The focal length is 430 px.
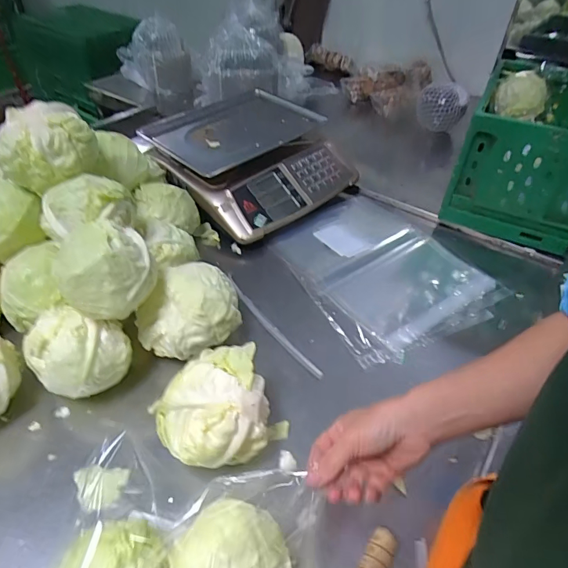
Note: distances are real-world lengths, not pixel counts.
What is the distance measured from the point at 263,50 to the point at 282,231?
0.64 m

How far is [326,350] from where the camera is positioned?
63.1 centimetres

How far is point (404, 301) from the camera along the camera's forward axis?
0.71 m

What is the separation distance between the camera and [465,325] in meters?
0.69

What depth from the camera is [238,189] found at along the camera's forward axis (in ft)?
2.64

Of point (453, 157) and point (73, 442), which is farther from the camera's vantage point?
point (453, 157)

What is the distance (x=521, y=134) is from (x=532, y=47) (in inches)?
31.53

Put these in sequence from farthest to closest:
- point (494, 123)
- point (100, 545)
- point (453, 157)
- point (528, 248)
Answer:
1. point (453, 157)
2. point (528, 248)
3. point (494, 123)
4. point (100, 545)

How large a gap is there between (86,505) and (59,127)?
1.550ft

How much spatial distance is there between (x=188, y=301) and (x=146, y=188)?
0.28 meters

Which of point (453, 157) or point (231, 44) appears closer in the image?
point (231, 44)

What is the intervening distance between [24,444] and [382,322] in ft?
1.69

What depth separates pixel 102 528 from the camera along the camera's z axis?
1.124 ft

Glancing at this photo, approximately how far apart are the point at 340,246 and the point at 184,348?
0.38 m

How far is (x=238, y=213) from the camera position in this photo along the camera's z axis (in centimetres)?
78.7

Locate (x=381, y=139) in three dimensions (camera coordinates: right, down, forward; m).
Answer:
(0.314, -0.466, 1.378)

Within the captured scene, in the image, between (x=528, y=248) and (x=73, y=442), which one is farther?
(x=528, y=248)

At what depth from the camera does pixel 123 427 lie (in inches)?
20.93

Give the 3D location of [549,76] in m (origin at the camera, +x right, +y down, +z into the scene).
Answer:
(0.614, -0.480, 0.997)

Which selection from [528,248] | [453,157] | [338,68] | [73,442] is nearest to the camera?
[73,442]

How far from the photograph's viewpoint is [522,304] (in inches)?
28.71

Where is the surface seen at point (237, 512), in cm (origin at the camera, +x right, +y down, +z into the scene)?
(-4.0, 19.4, 36.1)

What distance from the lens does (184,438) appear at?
42.9cm
